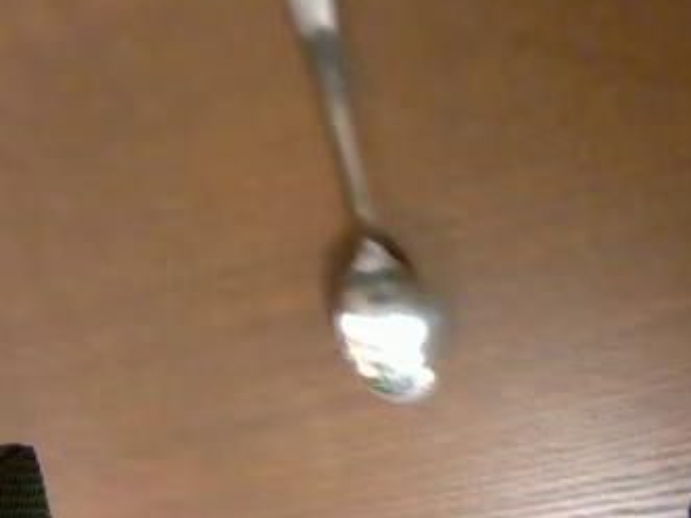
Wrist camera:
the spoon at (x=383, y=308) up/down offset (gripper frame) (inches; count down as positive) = 3
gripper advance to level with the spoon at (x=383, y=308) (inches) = 7
